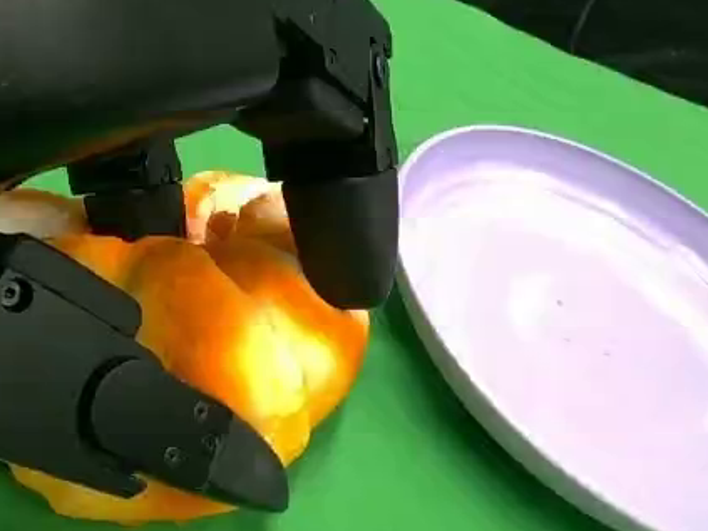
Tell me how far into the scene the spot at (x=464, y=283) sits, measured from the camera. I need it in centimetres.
24.8
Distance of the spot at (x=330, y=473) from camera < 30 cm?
yes
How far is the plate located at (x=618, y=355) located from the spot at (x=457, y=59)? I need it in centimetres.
22.8
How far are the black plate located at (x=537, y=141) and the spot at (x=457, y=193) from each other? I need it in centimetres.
not visible
